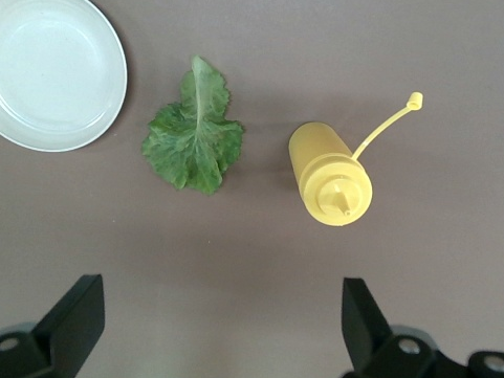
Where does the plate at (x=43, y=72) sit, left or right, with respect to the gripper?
left
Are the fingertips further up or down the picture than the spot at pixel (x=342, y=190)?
down
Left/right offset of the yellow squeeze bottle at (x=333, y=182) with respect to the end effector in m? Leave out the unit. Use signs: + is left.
-0.081
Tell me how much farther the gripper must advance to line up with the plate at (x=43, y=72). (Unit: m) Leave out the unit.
0.344
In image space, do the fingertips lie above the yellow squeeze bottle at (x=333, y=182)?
no
